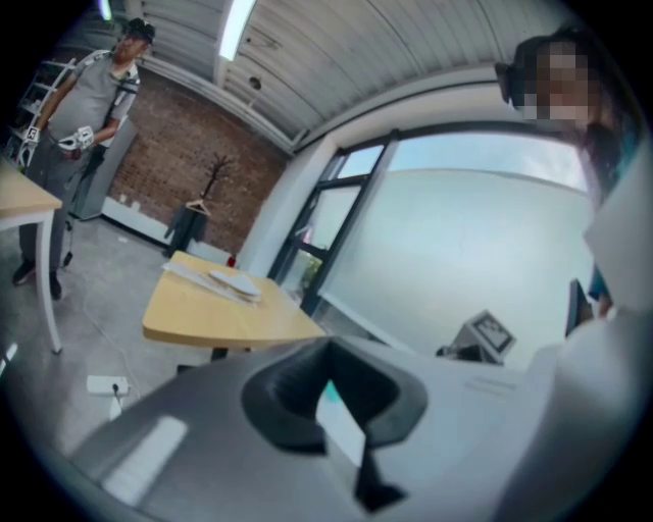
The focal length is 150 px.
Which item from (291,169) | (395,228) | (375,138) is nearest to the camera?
(395,228)

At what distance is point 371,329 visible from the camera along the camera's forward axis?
89.0 centimetres

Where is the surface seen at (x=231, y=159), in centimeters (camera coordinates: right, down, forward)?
(-161.7, -170.8, 203.6)

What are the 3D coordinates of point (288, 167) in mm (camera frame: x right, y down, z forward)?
(-737, -1753, 2557)

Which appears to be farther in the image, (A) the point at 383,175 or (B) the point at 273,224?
(B) the point at 273,224

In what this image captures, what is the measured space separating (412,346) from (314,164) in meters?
2.183

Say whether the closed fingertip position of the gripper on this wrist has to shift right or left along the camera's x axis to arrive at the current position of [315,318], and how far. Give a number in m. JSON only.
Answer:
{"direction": "left", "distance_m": 0.114}

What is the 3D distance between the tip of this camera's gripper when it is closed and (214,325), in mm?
399

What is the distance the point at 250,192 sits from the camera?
7.911 feet

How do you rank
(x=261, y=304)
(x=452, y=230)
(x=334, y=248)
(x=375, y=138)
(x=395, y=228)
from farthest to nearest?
(x=375, y=138) → (x=334, y=248) → (x=395, y=228) → (x=452, y=230) → (x=261, y=304)

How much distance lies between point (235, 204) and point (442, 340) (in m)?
3.091

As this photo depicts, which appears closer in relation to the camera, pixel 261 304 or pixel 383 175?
pixel 261 304

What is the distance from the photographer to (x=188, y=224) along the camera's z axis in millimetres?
1783

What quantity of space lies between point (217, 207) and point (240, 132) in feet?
4.519

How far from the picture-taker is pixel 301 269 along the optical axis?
6.151 ft

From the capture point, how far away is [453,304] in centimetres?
64.1

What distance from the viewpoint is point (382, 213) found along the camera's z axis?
1.170 meters

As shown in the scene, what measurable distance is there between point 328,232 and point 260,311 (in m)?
1.206

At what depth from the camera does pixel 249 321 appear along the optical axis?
0.443 metres

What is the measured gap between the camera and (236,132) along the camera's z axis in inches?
74.88

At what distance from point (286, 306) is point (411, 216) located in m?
0.992

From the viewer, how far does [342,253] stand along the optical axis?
1260 mm

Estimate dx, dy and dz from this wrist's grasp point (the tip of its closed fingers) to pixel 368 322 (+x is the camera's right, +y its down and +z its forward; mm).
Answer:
(258, 345, 825)

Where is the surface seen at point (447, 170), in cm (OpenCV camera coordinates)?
(88.2, -67.0, 86.1)

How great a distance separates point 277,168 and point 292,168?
0.507 metres

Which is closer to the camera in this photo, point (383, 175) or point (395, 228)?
point (395, 228)

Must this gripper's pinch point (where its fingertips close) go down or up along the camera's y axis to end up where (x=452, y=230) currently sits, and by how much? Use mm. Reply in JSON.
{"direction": "up", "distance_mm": 234}
